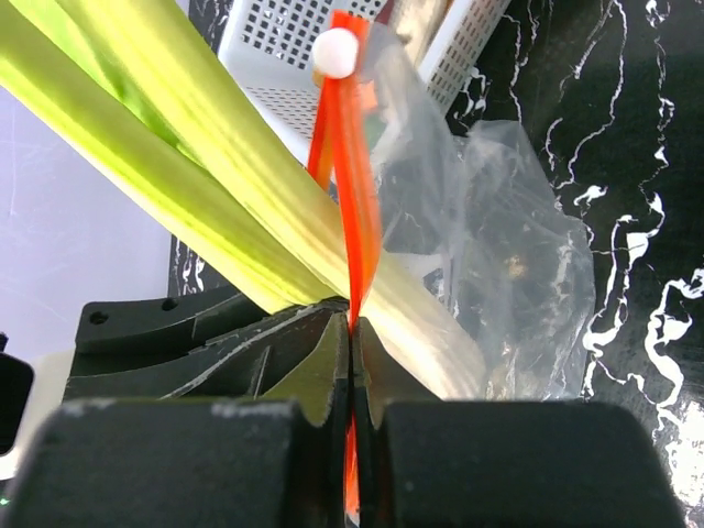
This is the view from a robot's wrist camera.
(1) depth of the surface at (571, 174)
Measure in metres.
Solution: approximately 0.330 m
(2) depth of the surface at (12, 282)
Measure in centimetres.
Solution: approximately 62.6 cm
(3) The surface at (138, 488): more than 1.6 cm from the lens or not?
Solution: yep
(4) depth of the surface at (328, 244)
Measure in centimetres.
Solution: approximately 15.0 cm
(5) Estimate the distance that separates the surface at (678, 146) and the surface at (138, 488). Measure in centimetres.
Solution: approximately 35.9 cm
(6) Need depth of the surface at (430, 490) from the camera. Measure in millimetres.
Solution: approximately 30 mm
